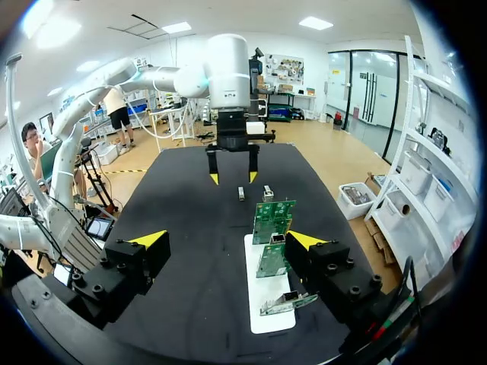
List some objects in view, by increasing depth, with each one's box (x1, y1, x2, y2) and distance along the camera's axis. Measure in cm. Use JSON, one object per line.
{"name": "green circuit board", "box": [256, 243, 290, 278], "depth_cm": 20.8}
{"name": "green circuit board", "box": [253, 201, 296, 245], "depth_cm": 26.0}
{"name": "white plastic bin", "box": [337, 182, 376, 220], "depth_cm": 115.0}
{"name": "white plastic bin", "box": [95, 142, 118, 166], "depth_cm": 222.2}
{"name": "white pegboard", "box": [263, 54, 304, 84], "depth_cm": 313.6}
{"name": "cardboard box", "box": [279, 84, 293, 93], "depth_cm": 336.7}

